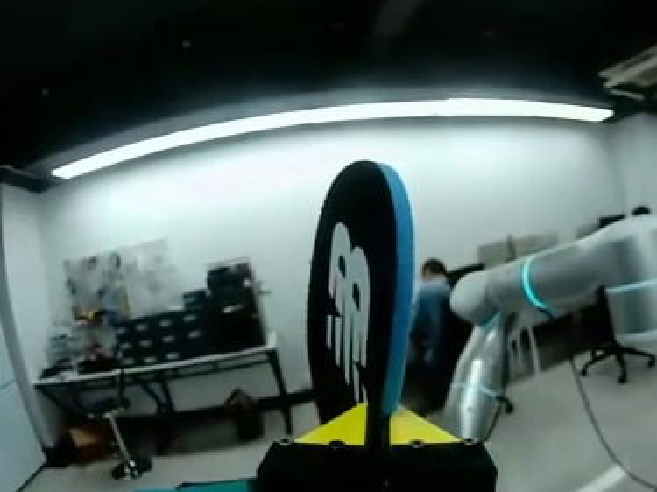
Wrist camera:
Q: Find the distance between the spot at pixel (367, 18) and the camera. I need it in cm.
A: Looks like 239.9 cm.
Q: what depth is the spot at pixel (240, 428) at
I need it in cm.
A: It's roughly 261.0 cm from the lens.
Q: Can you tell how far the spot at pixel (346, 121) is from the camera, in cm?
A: Maybe 335.4 cm.
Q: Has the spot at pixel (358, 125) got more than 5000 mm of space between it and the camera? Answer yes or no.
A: No.
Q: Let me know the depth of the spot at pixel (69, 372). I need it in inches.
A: The camera is 102.6 in from the spot at pixel (69, 372).
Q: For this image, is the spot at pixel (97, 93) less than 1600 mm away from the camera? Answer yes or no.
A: No.
